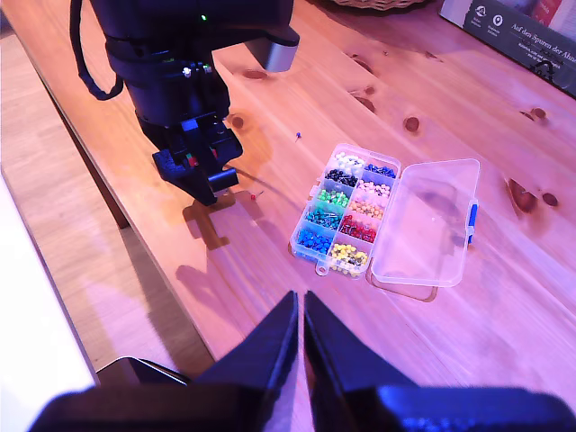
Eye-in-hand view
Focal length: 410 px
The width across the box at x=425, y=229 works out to 5.2 in.
